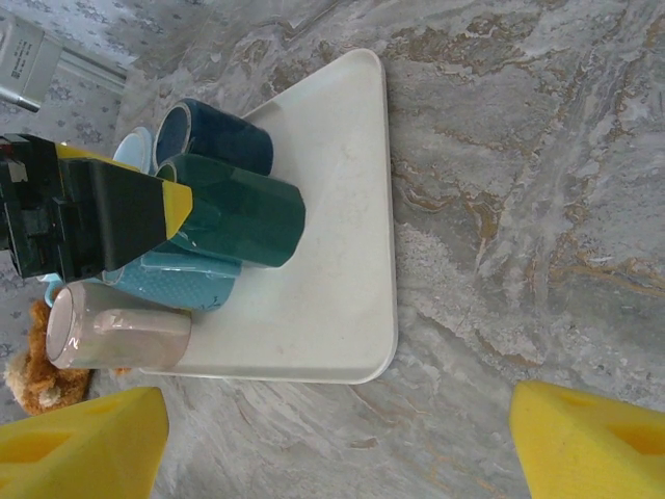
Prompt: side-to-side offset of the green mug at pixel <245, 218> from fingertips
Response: Roughly 69mm left for the green mug at pixel <245, 218>.

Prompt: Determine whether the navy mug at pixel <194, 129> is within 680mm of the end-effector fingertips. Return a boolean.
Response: True

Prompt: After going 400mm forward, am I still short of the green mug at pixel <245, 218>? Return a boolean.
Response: False

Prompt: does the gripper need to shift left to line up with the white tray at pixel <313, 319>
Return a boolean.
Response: True

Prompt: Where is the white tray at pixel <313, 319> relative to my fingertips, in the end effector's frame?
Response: In the end effector's own frame, reaching the white tray at pixel <313, 319> takes a move of 17mm left, 120mm down and 206mm forward.

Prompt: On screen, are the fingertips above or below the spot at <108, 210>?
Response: In the frame, the fingertips are below the spot at <108, 210>.

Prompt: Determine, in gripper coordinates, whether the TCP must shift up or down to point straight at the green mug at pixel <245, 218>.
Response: In the tool frame, the vertical direction toward the green mug at pixel <245, 218> is down.

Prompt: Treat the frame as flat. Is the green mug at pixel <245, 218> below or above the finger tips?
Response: In the frame, the green mug at pixel <245, 218> is above the finger tips.

